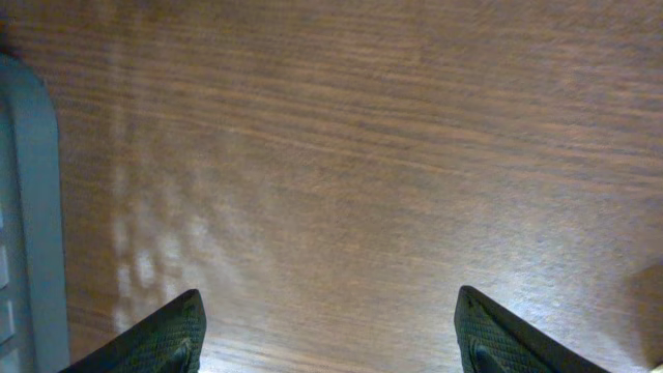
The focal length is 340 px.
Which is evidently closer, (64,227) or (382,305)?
(382,305)

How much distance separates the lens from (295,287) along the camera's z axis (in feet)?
0.698

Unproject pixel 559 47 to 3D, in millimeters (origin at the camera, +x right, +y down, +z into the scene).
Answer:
(104, -64, 152)

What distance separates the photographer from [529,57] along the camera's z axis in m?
0.155

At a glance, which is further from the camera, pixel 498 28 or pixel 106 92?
pixel 106 92

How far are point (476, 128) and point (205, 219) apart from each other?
0.545 feet

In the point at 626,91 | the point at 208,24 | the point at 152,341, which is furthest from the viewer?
the point at 208,24

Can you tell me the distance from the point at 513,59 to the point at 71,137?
0.262 m

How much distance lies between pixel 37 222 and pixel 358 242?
0.670 ft

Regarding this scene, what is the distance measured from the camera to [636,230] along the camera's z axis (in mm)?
165

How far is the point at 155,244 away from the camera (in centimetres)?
22.5

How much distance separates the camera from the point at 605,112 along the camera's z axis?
155mm

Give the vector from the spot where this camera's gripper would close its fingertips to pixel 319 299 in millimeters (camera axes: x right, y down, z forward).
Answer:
(-7, 38, 117)

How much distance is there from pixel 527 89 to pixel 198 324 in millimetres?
169

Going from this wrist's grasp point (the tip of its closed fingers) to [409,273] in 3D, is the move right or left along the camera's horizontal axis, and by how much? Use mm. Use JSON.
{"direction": "right", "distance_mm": 46}

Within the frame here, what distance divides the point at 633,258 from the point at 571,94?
0.297 feet

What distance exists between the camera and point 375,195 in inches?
7.37

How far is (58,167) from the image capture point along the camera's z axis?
0.221 meters

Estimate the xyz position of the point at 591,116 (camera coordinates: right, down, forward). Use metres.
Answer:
(0.121, -0.033, 0.156)

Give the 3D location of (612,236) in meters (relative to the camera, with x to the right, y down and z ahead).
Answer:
(0.142, 0.025, 0.168)

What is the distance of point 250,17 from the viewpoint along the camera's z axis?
0.575 feet

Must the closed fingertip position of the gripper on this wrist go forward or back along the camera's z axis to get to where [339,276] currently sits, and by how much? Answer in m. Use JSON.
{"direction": "forward", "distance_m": 0.110}

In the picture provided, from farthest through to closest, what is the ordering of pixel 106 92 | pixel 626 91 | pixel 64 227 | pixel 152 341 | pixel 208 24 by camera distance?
1. pixel 64 227
2. pixel 106 92
3. pixel 208 24
4. pixel 626 91
5. pixel 152 341

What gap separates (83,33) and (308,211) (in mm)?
169

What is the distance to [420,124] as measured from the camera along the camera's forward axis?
173mm

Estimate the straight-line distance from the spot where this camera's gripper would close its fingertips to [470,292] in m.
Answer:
0.038

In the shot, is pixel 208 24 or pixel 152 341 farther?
pixel 208 24
